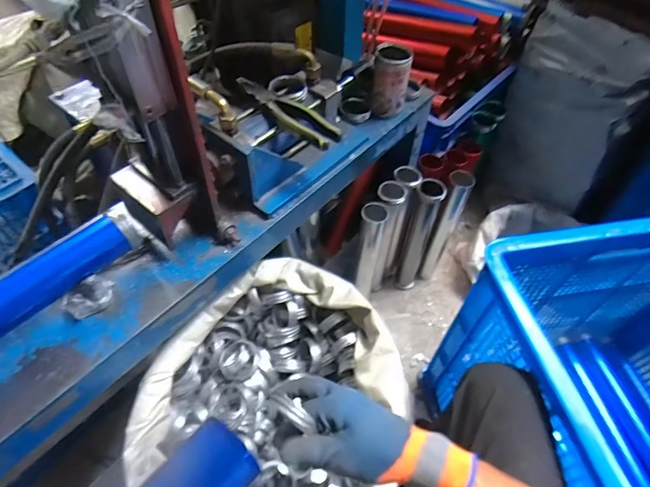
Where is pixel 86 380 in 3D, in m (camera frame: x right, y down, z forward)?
(-0.273, 0.157, 0.478)

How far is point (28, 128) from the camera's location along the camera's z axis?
3.660ft

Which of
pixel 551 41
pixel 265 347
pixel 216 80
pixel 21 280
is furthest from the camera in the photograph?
pixel 551 41

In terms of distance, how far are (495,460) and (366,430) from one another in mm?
205

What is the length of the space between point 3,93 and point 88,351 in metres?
1.115

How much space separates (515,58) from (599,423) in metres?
0.886

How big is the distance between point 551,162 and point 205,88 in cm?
93.4

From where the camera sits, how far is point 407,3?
99.3 centimetres

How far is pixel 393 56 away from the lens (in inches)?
28.37

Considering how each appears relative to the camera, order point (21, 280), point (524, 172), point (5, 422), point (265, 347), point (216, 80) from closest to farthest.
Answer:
point (5, 422) < point (21, 280) < point (265, 347) < point (216, 80) < point (524, 172)

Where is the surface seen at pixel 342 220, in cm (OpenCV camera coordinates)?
(4.8, -6.4, 113.7)

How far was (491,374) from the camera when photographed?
1.764ft

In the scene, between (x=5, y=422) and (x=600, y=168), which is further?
(x=600, y=168)

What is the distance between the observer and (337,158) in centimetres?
69.2

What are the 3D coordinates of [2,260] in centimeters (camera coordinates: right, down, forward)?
(-65.5, 3.4, 85.1)

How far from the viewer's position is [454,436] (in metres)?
0.524

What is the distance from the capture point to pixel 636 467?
78.8 cm

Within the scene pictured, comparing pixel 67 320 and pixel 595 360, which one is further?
pixel 595 360

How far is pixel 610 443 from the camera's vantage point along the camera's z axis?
0.808 m

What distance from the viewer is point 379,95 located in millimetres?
757

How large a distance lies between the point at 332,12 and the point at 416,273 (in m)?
0.668

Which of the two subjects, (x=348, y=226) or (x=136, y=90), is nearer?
(x=136, y=90)

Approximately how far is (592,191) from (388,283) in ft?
1.845
